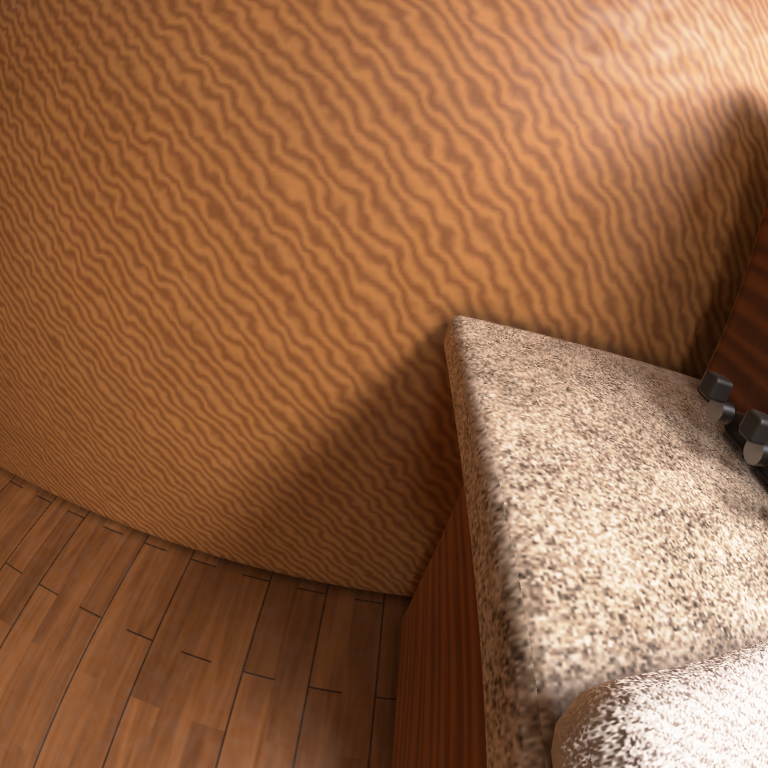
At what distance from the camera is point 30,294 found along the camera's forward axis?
708mm

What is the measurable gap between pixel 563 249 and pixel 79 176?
0.958 meters

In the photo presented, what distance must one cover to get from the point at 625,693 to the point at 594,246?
0.668 m

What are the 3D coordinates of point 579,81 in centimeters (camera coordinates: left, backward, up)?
(-31.9, -46.2, 49.3)

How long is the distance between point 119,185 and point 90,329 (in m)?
0.347

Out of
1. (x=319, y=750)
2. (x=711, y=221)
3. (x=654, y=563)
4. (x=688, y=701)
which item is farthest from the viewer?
(x=319, y=750)

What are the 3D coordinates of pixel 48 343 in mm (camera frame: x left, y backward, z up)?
(871, -773, 105)

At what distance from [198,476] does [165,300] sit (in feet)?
1.534

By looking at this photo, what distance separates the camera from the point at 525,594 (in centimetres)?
21.4

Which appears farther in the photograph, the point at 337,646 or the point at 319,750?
the point at 337,646

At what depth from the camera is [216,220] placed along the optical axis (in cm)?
62.4

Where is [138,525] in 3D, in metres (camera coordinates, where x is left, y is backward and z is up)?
(0.812, -1.087, -0.468)

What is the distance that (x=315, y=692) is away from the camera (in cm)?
81.4

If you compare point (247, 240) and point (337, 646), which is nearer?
point (247, 240)

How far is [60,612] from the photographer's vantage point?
0.762 metres

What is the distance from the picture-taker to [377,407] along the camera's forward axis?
0.788 meters

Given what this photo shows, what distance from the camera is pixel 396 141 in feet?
1.796

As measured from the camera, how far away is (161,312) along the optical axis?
0.717 meters

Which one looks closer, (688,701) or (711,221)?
(688,701)

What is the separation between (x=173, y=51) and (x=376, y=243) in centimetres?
53.9

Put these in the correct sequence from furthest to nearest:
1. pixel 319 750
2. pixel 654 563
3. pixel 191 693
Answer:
pixel 191 693
pixel 319 750
pixel 654 563

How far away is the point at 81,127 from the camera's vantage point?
522 mm

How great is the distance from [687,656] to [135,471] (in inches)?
47.31
